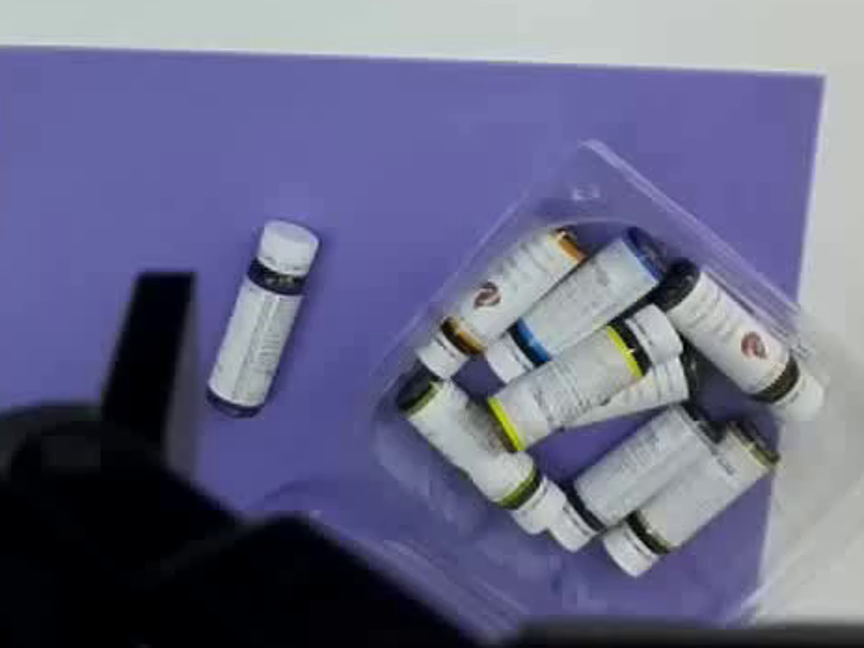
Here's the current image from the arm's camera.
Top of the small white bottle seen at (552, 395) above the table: 0.050 m
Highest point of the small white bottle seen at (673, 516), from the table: 0.030 m
